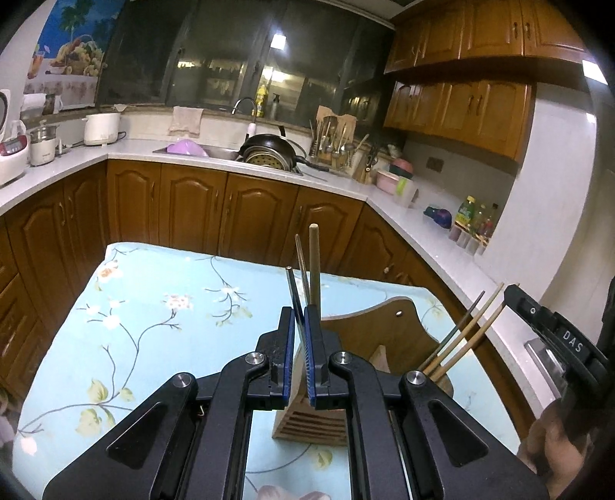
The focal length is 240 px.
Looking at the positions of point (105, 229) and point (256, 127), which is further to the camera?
point (256, 127)

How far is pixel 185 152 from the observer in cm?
109.5

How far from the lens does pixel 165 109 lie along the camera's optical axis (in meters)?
1.253

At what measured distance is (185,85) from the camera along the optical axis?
129.3cm

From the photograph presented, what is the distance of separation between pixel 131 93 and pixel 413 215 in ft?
7.152

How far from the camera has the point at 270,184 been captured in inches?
43.30

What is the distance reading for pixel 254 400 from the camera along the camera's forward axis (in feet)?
0.209

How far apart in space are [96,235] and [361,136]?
6.265 ft

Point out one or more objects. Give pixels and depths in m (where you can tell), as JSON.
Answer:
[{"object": "black pan", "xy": [270, 140], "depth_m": 1.127}, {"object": "wooden utensil holder", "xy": [307, 419], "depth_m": 0.166}, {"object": "white L-shaped counter", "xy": [415, 223]}, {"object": "utensil rack", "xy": [330, 135], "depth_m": 1.325}, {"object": "wooden stick", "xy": [314, 262], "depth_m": 0.142}]

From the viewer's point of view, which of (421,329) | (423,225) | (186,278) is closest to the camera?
(421,329)

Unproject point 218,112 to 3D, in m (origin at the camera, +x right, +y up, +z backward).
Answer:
(-0.518, 0.937, -1.323)

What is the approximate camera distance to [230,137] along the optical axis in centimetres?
141.9

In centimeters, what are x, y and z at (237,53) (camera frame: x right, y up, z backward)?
(-42.7, 145.5, -123.6)

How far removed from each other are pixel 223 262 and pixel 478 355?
0.656m

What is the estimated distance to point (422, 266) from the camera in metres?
0.717

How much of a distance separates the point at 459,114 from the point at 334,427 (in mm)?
1303

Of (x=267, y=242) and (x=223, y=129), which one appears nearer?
(x=267, y=242)

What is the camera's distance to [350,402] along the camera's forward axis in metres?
0.060
